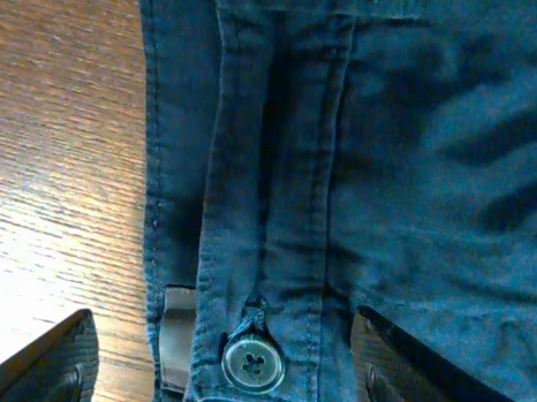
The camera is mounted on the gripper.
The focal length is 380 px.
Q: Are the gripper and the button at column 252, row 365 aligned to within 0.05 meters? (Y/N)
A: Y.
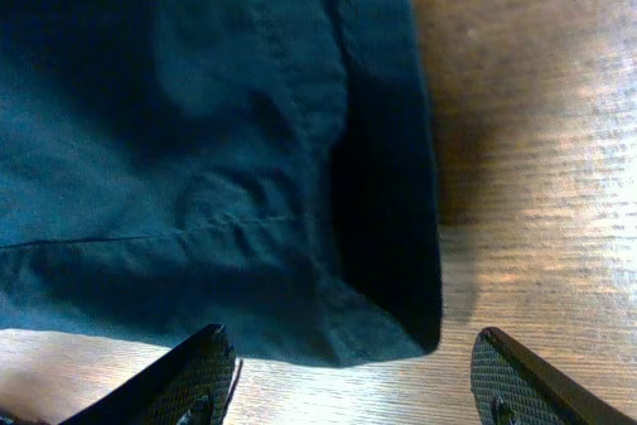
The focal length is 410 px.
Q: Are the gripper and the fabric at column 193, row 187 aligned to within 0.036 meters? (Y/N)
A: N.
